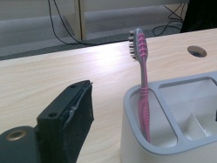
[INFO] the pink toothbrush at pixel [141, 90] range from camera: 7.2in
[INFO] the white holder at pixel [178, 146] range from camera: 5.7in
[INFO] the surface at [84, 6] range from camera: 56.1in
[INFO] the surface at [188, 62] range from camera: 16.0in
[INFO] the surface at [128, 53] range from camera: 16.5in
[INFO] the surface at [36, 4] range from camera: 50.7in
